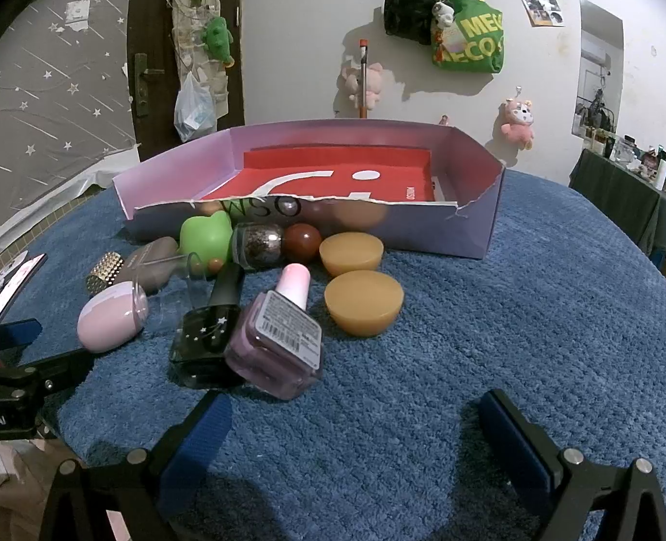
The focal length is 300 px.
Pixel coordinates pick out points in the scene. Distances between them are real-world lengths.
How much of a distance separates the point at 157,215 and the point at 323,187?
17.6 cm

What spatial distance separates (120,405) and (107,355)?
1.65 inches

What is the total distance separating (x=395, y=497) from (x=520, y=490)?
0.042m

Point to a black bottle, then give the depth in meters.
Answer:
[211, 333], 0.118 meters

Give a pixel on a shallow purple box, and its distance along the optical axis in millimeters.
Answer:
(471,224), 173 millimeters

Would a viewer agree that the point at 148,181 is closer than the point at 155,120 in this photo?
Yes

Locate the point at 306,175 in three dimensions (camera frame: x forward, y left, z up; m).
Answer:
(0.361, 0.034, 0.121)

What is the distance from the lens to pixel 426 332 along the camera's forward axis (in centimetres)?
13.7

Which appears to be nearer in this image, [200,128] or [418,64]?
[200,128]

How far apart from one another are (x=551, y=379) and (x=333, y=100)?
5.111 ft

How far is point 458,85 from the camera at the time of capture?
1.138m

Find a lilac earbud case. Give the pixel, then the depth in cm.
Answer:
[110, 316], 12.9 cm

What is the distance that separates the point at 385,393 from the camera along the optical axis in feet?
0.364

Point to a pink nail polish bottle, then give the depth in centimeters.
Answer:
(279, 346), 9.8 centimeters

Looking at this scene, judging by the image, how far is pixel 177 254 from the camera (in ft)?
0.617

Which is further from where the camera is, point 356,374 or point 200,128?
point 200,128

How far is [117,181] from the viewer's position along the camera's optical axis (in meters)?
0.221

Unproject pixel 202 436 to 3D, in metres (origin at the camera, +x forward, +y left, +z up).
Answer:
(0.078, 0.043, -0.051)

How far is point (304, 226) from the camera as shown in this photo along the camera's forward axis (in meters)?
0.187

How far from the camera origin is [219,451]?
0.092m

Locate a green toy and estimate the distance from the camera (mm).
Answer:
(207, 234), 177 mm

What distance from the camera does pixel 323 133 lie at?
1.216 feet
